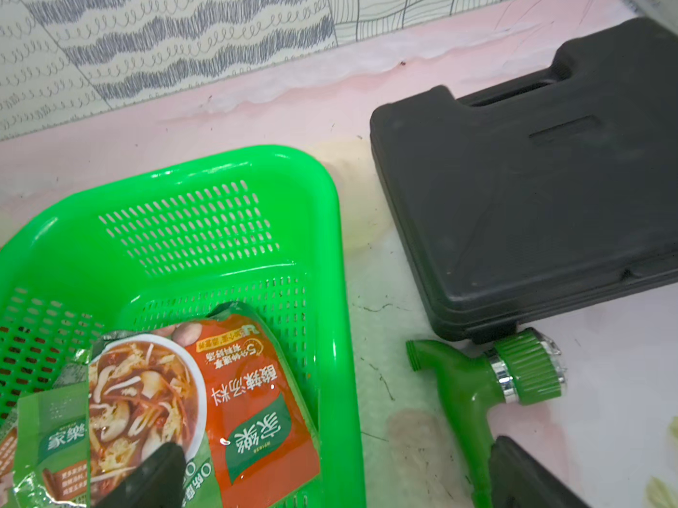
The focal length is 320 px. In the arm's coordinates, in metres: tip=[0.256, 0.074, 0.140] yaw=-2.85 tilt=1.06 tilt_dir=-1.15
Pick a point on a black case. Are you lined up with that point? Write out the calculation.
Black case: pixel (602, 179)
Spot straight below the gripper: (354, 466)
Error right in the picture ≈ 0.149 m
Error up in the picture ≈ 0.139 m
Picture right, in the arm's axes = (cos(yaw), sin(yaw)) = (cos(-2.85), sin(-2.85)) = (-0.958, -0.287)
Picture up, in the arm's axes = (-sin(yaw), cos(yaw)) = (0.287, -0.958)
Move = error right × picture right + error up × picture up = 0.149 × (-0.958, -0.287) + 0.139 × (0.287, -0.958) = (-0.103, -0.176) m
New position = tip + move = (0.256, 0.074) + (-0.103, -0.176) = (0.153, -0.102) m
Distance to move = √((-0.103)² + (-0.176)²) = 0.204 m
Lined up (within 0.02 m)? 0.204 ≥ 0.02, so no
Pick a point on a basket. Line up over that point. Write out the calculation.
Basket: pixel (222, 227)
Spot straight below the gripper: (354, 466)
Error right in the picture ≈ -0.115 m
Error up in the picture ≈ 0.168 m
Picture right, in the arm's axes = (cos(yaw), sin(yaw)) = (cos(-2.85), sin(-2.85)) = (-0.958, -0.287)
Picture up, in the arm's axes = (-sin(yaw), cos(yaw)) = (0.287, -0.958)
Move = error right × picture right + error up × picture up = -0.115 × (-0.958, -0.287) + 0.168 × (0.287, -0.958) = (0.158, -0.128) m
New position = tip + move = (0.256, 0.074) + (0.158, -0.128) = (0.414, -0.054) m
Distance to move = √(0.158² + (-0.128)²) = 0.203 m
Lined up to begin with (within 0.02 m)? 0.203 ≥ 0.02, so no
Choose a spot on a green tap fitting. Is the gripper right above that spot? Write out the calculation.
Green tap fitting: pixel (518, 372)
Spot straight below the gripper: (354, 466)
Error right in the picture ≈ 0.084 m
Error up in the picture ≈ 0.047 m
Picture right, in the arm's axes = (cos(yaw), sin(yaw)) = (cos(-2.85), sin(-2.85)) = (-0.958, -0.287)
Picture up, in the arm's axes = (-sin(yaw), cos(yaw)) = (0.287, -0.958)
Move = error right × picture right + error up × picture up = 0.084 × (-0.958, -0.287) + 0.047 × (0.287, -0.958) = (-0.067, -0.069) m
New position = tip + move = (0.256, 0.074) + (-0.067, -0.069) = (0.189, 0.005) m
Distance to move = √((-0.067)² + (-0.069)²) = 0.096 m
Lined up (within 0.02 m)? 0.096 ≥ 0.02, so no
